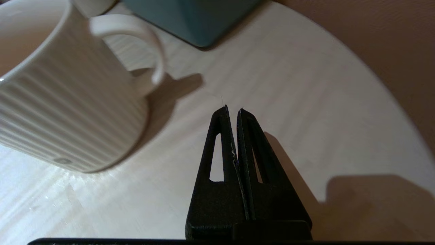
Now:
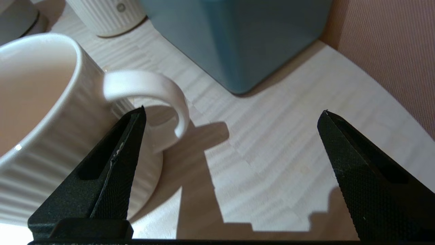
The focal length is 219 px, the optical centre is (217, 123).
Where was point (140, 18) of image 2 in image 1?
[112, 1]
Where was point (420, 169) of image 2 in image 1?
[346, 79]
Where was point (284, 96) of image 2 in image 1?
[242, 44]
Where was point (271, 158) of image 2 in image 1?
[234, 90]
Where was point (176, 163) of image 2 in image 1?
[157, 108]
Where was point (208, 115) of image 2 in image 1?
[180, 69]
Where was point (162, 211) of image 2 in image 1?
[149, 144]
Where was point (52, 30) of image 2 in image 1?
hidden
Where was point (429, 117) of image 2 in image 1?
[362, 53]
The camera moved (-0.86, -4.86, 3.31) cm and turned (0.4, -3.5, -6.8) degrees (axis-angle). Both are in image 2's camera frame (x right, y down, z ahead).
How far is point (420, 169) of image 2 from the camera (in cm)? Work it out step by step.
In image 1: (346, 79)
Lens distortion: small
With the camera's turn undone = (346, 79) rotated by (-0.4, 3.5, 6.8) degrees = (369, 96)
Shift in y = 96 - 169 = -73 px
Pixels from centre = 96 - 123 = -27 px
Depth = (focal length * move down - pixels from centre * move ahead) / shift = (219 * (-4.86) - (-27) * 3.31) / (-73) = (-1064.34 - (-89.37)) / (-73) = -974.97 / (-73) = 13.4 cm
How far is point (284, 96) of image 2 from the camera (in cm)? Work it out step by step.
In image 1: (242, 44)
Lens distortion: small
With the camera's turn undone = (242, 44) rotated by (-0.4, 3.5, 6.8) degrees = (265, 49)
Shift in y = 49 - 96 = -47 px
Pixels from centre = 49 - 123 = -74 px
Depth = (focal length * move down - pixels from centre * move ahead) / shift = (219 * (-4.86) - (-74) * 3.31) / (-47) = (-1064.34 - (-244.94)) / (-47) = -819.4 / (-47) = 17.4 cm
